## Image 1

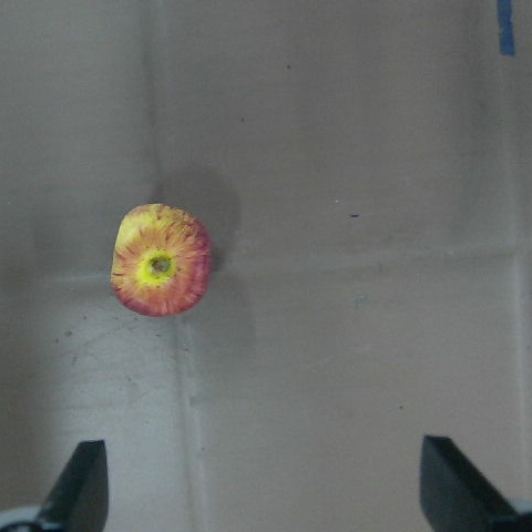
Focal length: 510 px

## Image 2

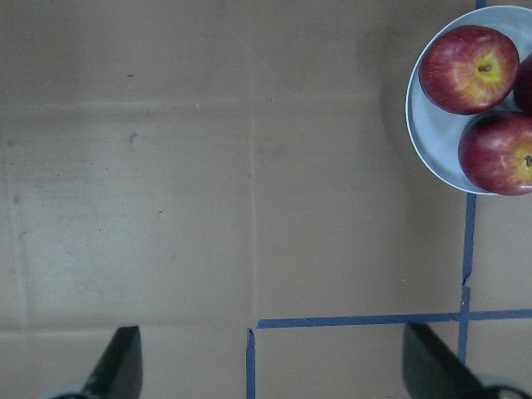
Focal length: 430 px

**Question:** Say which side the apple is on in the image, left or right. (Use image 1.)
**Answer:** left

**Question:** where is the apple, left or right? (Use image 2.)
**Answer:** right

